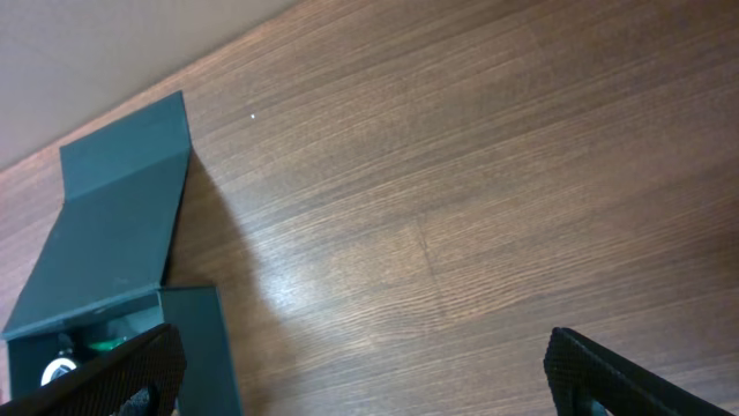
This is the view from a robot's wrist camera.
Quick one: fingertip distance to the lid near (98, 267)? 39.4 cm
